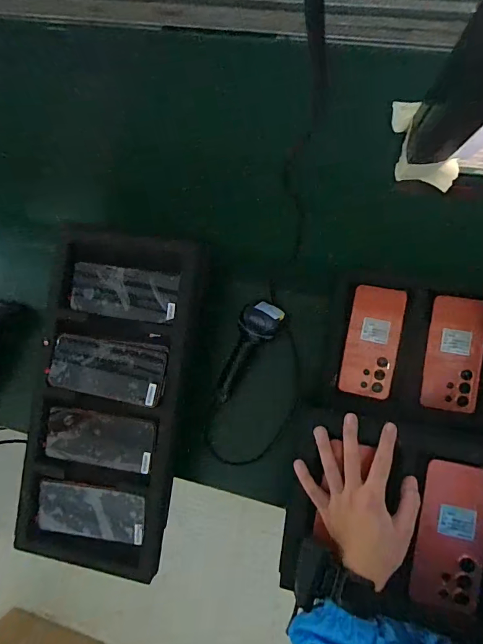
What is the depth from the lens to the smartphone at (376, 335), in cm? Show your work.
Edges: (382, 287), (362, 396)
Actual size across the view ≈ 17.8 cm
Apparent size = √((382 - 362)² + (396 - 287)²) = 111 px
Focal length ≈ 380 px
Depth = focal length · actual size / apparent size = 380 · 17.8 / 111 = 60.9 cm
